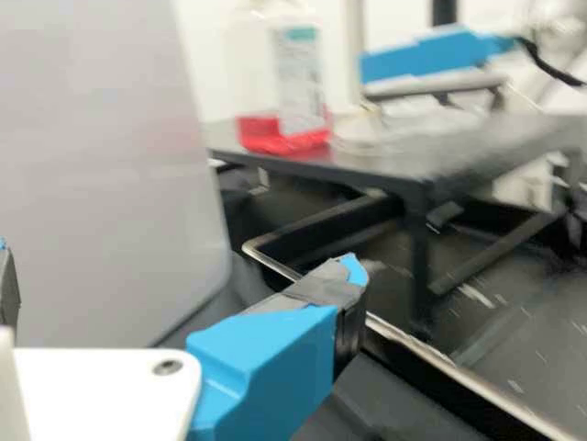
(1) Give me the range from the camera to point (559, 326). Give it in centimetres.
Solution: 32.5 centimeters from the camera.
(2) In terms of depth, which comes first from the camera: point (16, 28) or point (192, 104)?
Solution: Point (16, 28) is closer to the camera.
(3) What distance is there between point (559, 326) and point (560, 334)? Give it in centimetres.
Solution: approx 1.1 centimeters
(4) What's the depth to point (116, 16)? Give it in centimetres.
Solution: Estimated at 30.8 centimeters.
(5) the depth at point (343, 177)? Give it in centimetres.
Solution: I'd estimate 27.7 centimeters.
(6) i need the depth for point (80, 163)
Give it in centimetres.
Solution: I'd estimate 29.6 centimeters.
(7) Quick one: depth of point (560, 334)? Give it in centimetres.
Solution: The depth is 31.6 centimeters.
